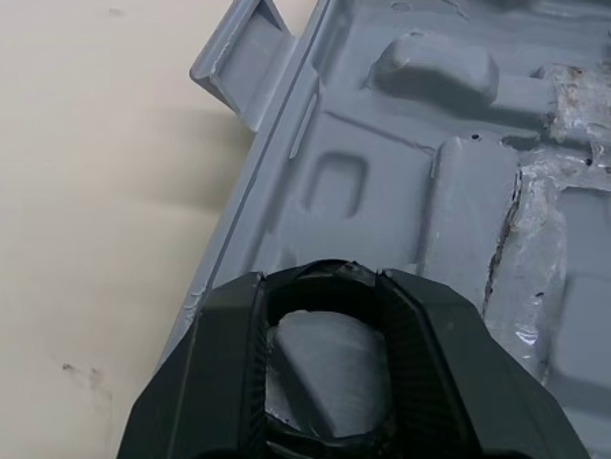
**Judging by depth only, is the spot at pixel (389,344) nearer to the viewer than the spot at pixel (478,74)?
[A] No [B] Yes**
B

**What is the depth value of the spot at pixel (244,56)?
[A] 0.087m [B] 0.130m**
B

**ok so the spot at pixel (449,230) and the spot at pixel (94,15), which one is further away from the camera in this shot
[A] the spot at pixel (449,230) [B] the spot at pixel (94,15)**
B

